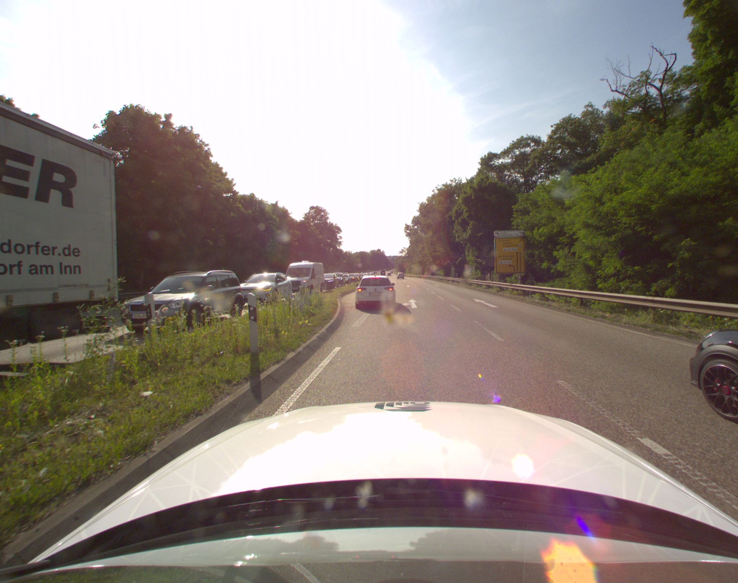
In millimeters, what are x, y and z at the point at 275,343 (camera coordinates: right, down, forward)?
(-1709, 961, 6595)

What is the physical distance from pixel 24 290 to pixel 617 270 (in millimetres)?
18379

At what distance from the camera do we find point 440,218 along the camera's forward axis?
2241 inches

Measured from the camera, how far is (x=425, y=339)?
7670mm

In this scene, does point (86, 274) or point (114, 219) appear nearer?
point (86, 274)

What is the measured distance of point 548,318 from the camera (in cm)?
1023

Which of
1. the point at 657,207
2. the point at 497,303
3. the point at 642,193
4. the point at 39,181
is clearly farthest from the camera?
the point at 497,303

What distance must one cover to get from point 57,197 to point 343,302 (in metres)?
13.3

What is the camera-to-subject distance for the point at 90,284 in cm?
663

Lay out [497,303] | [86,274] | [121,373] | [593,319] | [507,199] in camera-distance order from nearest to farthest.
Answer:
[121,373]
[86,274]
[593,319]
[497,303]
[507,199]

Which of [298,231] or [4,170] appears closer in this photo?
[4,170]

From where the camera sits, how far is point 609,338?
721 cm

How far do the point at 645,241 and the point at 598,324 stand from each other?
20.4ft

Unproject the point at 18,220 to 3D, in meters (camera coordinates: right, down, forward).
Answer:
(-5.13, -1.04, 5.42)

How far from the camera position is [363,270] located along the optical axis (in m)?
43.3

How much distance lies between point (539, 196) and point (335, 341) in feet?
95.3

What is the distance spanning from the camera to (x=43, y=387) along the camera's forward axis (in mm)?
3398

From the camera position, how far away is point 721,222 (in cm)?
975

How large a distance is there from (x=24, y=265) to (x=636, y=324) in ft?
42.7

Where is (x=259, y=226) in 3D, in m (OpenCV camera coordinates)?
(-16.42, -9.95, 52.96)

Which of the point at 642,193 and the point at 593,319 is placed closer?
the point at 593,319

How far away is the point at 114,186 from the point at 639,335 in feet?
38.7

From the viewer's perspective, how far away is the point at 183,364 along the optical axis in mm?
5298
